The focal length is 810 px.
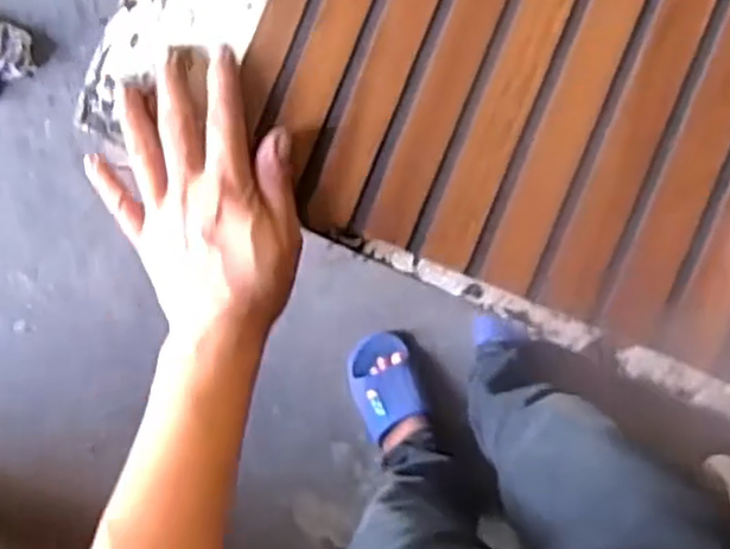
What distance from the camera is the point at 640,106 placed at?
42.6 cm

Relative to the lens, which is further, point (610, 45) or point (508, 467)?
point (508, 467)

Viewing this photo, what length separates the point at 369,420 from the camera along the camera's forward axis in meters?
1.239

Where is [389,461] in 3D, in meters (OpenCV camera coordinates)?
(0.029, 0.259, 1.211)

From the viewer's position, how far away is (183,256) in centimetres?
41.0

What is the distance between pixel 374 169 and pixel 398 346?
0.848 meters

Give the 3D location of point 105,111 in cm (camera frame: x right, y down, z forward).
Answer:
(-14.7, -9.3, 44.0)

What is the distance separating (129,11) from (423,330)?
0.910m

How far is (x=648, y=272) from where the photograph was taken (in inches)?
17.14

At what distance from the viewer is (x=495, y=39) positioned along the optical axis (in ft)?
1.392

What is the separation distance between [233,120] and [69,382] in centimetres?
96.1

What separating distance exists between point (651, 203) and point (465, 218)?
0.299 ft

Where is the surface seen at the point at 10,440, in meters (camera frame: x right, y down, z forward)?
(-0.553, 0.256, 1.243)

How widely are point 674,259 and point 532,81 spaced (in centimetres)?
11.3

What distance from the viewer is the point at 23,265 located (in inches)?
49.58

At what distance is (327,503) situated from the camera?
1267 mm

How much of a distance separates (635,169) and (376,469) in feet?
3.021

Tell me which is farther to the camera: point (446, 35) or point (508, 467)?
point (508, 467)

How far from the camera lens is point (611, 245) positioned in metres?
0.434

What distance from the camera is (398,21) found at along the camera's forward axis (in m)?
0.423
